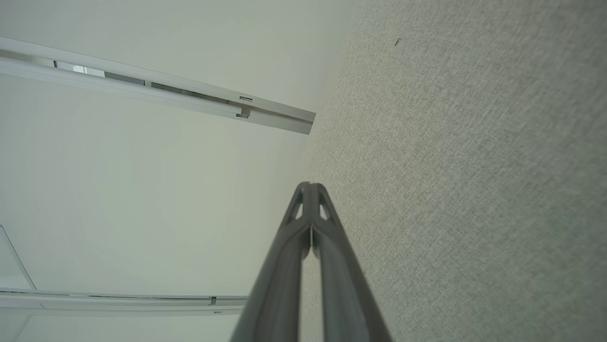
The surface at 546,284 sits 3.8 inches from the camera.
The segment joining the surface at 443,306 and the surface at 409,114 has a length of 5.6 inches.
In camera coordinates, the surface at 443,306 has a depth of 5.5 inches.
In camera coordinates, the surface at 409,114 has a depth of 7.7 inches.
